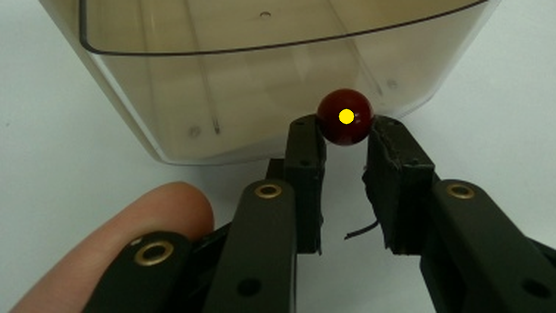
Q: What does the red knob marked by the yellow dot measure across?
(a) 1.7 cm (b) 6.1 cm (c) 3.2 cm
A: a
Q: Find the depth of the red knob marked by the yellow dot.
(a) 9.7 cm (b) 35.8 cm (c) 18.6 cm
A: a
